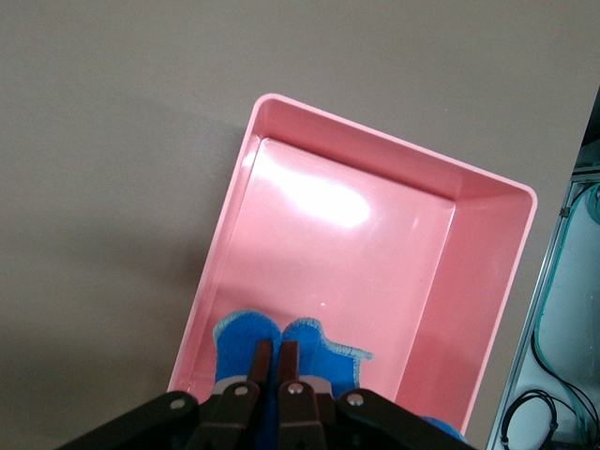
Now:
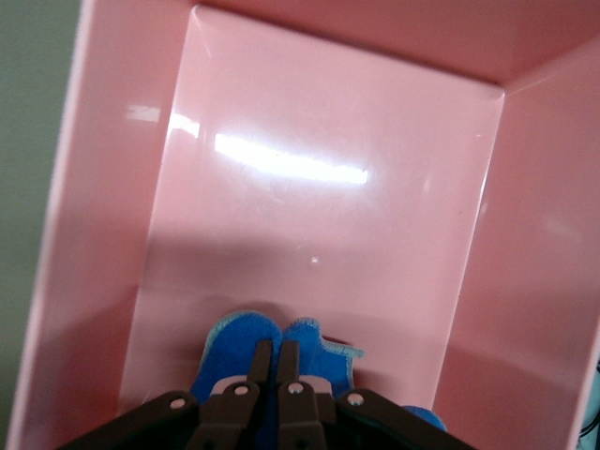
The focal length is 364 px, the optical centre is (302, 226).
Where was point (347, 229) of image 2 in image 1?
[346, 285]
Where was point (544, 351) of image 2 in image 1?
[457, 375]
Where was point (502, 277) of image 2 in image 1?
[442, 327]
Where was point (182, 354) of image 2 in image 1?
hidden
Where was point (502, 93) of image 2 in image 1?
[453, 205]
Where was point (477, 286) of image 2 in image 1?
[427, 330]
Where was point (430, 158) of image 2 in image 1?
[404, 243]
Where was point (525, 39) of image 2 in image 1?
[463, 187]
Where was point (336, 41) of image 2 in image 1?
[350, 165]
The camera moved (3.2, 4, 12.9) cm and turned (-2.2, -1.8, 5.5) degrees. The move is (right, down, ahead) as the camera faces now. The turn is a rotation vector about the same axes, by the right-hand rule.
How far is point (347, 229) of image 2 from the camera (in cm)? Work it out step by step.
Match in image 1: (346, 285)
Lens distortion: small
With the camera's turn undone = (346, 285) rotated by (2.2, 1.8, -5.5) degrees = (362, 266)
Disparity in y = 266 - 229 = 37 px
Pixels from centre = 266 - 226 = 40 px
Depth = (focal length × move down - pixels from centre × move ahead) / disparity = (364 × 4 - 40 × 12.9) / 37 = (1456 - 516) / 37 = 940 / 37 = 25.4 cm
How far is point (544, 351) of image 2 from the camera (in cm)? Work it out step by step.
Match in image 1: (457, 375)
Lens distortion: small
With the camera's turn undone = (457, 375) rotated by (2.2, 1.8, -5.5) degrees = (481, 345)
Disparity in x = 481 - 544 = -63 px
Pixels from centre = 481 - 302 = 179 px
Depth = (focal length × move right - pixels from centre × move ahead) / disparity = (364 × 3.2 - 179 × 12.9) / (-63) = (1164.8 - 2309.1) / (-63) = -1144.3 / (-63) = 18.2 cm
